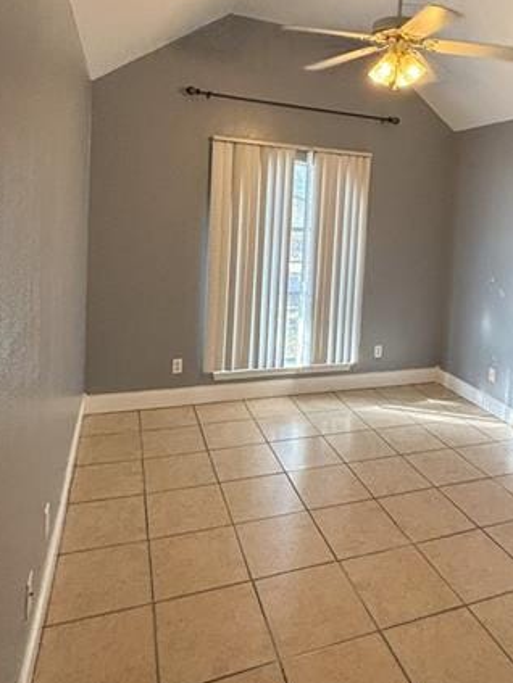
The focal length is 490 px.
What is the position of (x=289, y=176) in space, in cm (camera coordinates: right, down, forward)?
(26, -129, 360)

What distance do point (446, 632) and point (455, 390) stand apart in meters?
2.69

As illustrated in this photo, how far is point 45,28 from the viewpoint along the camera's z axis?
1.46 m

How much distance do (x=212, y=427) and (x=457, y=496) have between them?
1.63 metres

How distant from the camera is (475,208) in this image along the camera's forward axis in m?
3.88

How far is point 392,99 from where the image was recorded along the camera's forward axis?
12.1 feet

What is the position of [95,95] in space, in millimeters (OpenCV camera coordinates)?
(-1063, -1662, 3185)

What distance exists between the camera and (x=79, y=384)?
131 inches

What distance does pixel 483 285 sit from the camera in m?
3.92

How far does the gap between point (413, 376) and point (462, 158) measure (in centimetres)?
203

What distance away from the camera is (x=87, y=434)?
138 inches

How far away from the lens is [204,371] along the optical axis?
12.8ft

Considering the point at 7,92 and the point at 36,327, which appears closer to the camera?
the point at 7,92

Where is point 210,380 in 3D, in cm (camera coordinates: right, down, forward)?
(-32, 24, 396)

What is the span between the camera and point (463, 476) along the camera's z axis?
2984mm

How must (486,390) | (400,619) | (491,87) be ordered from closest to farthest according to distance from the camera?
(400,619) < (491,87) < (486,390)

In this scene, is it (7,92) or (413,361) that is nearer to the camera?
(7,92)

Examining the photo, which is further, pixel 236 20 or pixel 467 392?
pixel 467 392

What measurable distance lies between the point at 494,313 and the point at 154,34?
3217mm

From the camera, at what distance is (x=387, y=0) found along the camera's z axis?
269 centimetres

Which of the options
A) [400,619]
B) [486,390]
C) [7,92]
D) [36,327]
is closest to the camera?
[7,92]

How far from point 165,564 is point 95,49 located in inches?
101

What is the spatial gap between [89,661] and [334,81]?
3633 millimetres
